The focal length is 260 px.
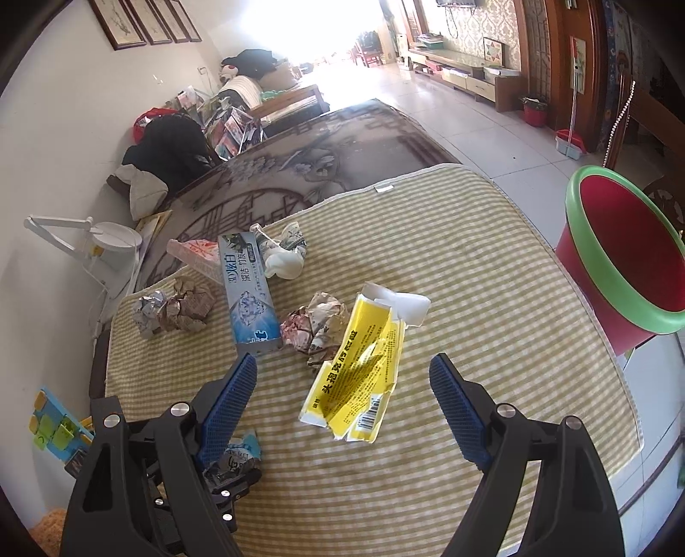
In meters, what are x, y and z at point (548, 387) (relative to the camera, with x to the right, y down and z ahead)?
(0.185, 0.088, 0.170)

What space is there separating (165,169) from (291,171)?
1.813 ft

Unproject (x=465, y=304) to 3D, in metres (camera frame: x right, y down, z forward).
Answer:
(0.120, 0.015, 0.239)

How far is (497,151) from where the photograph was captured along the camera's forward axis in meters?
1.40

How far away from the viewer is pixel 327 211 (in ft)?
1.20

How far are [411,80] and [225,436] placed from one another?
147.62 inches

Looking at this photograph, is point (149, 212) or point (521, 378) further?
point (149, 212)

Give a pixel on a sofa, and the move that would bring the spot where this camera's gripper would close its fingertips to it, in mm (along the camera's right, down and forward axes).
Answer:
(274, 92), offset (-686, -1998, 1899)

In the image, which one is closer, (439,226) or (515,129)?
(439,226)

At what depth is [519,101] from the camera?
1.53 m

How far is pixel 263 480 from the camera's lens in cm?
20.4

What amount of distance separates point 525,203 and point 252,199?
1.38 metres

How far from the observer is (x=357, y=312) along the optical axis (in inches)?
8.39

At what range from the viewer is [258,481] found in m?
0.20

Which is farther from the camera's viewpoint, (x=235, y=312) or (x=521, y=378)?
(x=235, y=312)

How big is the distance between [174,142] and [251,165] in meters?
0.43

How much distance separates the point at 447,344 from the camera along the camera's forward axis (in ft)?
0.74

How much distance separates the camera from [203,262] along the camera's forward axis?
325 mm
